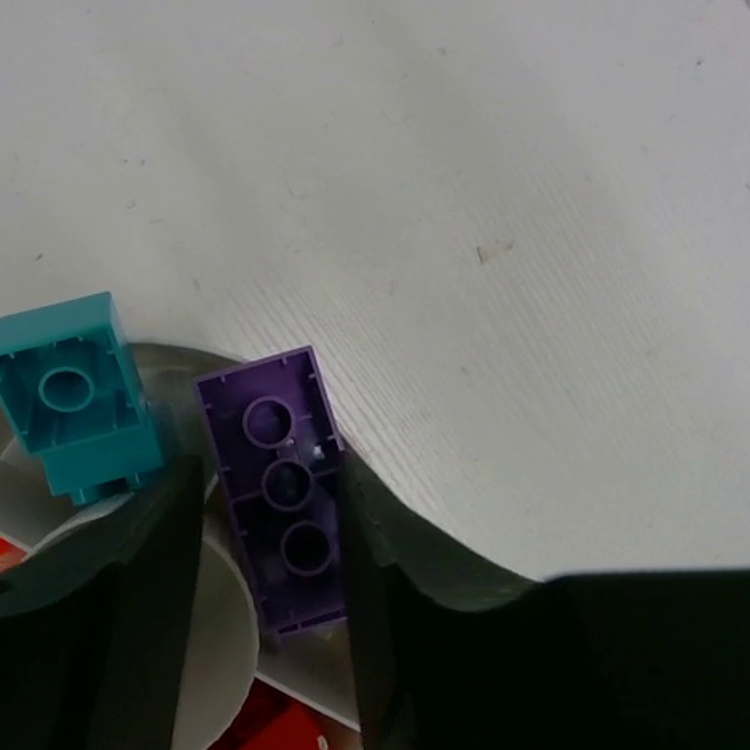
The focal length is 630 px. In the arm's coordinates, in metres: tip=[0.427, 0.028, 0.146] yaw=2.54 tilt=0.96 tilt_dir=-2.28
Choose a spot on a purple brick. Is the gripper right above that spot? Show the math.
Purple brick: at (276, 487)
Spot straight below the gripper: (269, 468)
Gap right in the image ≈ 0.002 m
Gap up in the image ≈ -0.005 m
Image right, in the arm's axes = (cos(yaw), sin(yaw)) = (cos(2.54), sin(2.54)) = (-0.824, 0.566)
Image up, in the arm's axes = (-sin(yaw), cos(yaw)) = (-0.566, -0.824)
Move = gap right × image right + gap up × image up = 0.002 × (-0.824, 0.566) + (-0.005) × (-0.566, -0.824) = (0.001, 0.005) m
Target = tip + move = (0.427, 0.028) + (0.001, 0.005) = (0.428, 0.033) m
Length of the move = √(0.001² + 0.005²) = 0.005 m
Lined up (within 0.02 m)? 0.005 < 0.02, so yes
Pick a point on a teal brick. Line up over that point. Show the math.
Teal brick: at (74, 399)
Spot straight below the gripper: (269, 468)
Gap right in the image ≈ -0.047 m
Gap up in the image ≈ 0.017 m
Image right, in the arm's axes = (cos(yaw), sin(yaw)) = (cos(2.54), sin(2.54)) = (-0.824, 0.566)
Image up, in the arm's axes = (-sin(yaw), cos(yaw)) = (-0.566, -0.824)
Move = gap right × image right + gap up × image up = -0.047 × (-0.824, 0.566) + 0.017 × (-0.566, -0.824) = (0.029, -0.041) m
Target = tip + move = (0.427, 0.028) + (0.029, -0.041) = (0.456, -0.013) m
Length of the move = √(0.029² + (-0.041)²) = 0.050 m
Lined up before moving (within 0.02 m)? 0.050 ≥ 0.02, so no
